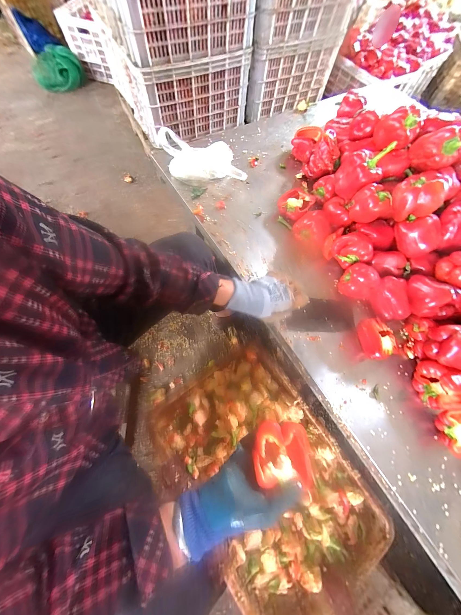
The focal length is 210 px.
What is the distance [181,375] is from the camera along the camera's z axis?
80.6cm

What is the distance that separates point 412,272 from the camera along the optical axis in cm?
51.6

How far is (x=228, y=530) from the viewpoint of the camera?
0.916ft

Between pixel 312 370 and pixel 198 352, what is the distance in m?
0.48

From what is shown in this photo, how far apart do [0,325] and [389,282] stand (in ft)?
2.12

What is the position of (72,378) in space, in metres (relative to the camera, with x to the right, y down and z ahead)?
(-0.185, 0.083, 0.248)

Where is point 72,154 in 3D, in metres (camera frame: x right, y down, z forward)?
(-0.886, -0.852, 1.169)

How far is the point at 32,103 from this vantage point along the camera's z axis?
4.210ft

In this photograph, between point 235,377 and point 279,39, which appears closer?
point 235,377

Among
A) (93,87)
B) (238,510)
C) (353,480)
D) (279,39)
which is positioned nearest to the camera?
(238,510)

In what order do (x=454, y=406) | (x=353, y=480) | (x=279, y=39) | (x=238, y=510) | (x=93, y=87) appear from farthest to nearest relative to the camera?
1. (x=93, y=87)
2. (x=279, y=39)
3. (x=353, y=480)
4. (x=454, y=406)
5. (x=238, y=510)

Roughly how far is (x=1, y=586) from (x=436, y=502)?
62.4cm

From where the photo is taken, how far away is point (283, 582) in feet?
1.46

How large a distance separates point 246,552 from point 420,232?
0.79 m

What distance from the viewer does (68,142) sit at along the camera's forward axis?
119.6cm

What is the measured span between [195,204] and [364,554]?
2.999 ft

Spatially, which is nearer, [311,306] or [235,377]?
[311,306]

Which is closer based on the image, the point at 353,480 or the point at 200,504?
the point at 200,504

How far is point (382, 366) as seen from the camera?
48.8cm

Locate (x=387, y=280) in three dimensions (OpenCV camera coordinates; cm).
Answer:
(36.3, -6.4, 50.0)

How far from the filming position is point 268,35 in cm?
85.5

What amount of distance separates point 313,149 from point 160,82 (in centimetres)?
66.4

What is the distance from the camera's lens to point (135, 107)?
3.242 ft
